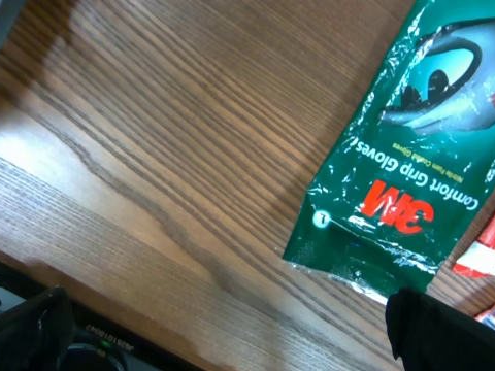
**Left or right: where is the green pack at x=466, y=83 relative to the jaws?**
For the green pack at x=466, y=83, it's right.

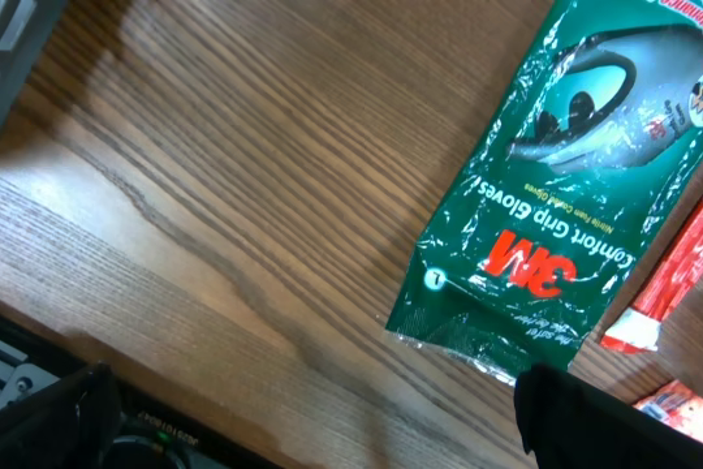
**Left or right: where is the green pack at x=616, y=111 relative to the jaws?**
For the green pack at x=616, y=111, it's right.

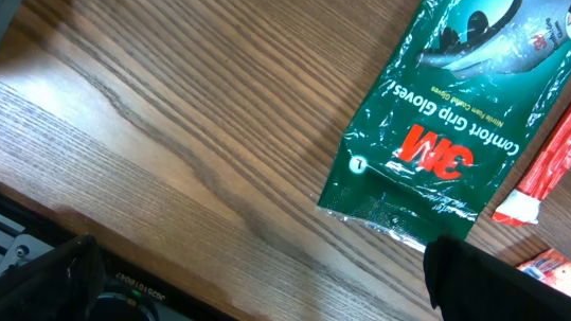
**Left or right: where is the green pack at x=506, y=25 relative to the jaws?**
For the green pack at x=506, y=25, it's right.

